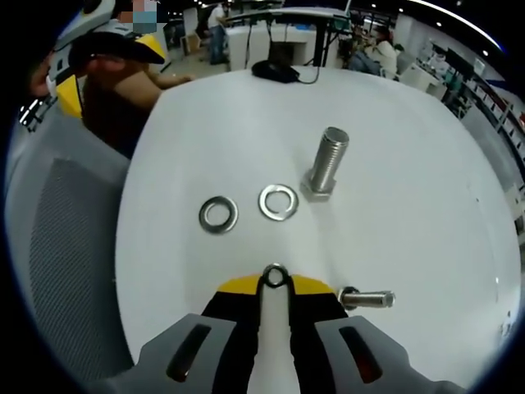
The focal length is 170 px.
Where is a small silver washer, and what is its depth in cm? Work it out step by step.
Pixel: (277, 217)
Edges: (258, 203), (298, 203)
Size in the image = 298 − 258 = 40 px
Actual size ≈ 3.5 cm
Depth = focal length × actual size / size in the image = 170 × 3.5 / 40 = 14.9 cm
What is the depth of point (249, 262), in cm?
13.0
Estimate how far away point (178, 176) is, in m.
0.173
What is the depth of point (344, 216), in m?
0.148
